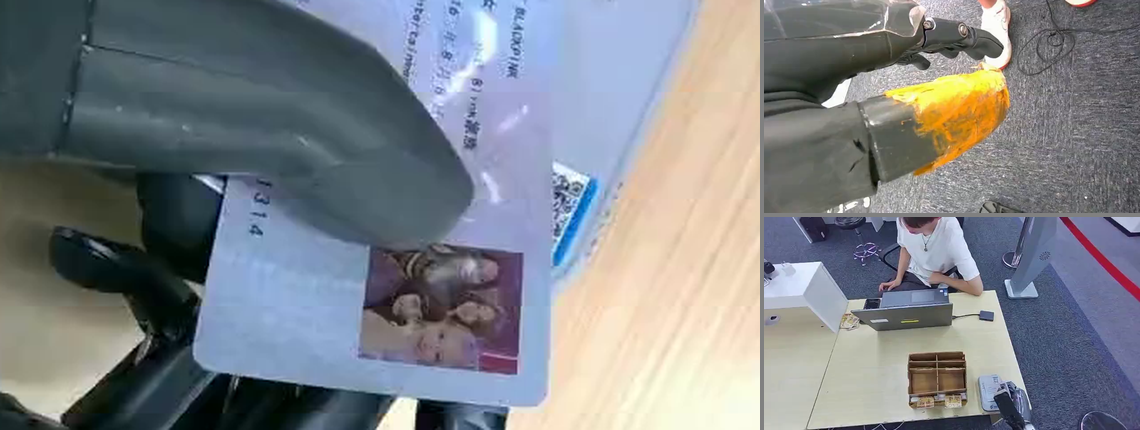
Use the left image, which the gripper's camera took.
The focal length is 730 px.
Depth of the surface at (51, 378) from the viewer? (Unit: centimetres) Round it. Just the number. 18
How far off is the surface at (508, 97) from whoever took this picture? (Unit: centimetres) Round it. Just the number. 14
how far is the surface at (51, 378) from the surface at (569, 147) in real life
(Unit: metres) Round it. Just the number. 0.14
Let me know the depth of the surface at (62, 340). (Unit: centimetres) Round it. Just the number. 18
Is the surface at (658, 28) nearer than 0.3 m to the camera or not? yes
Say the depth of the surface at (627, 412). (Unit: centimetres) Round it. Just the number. 25
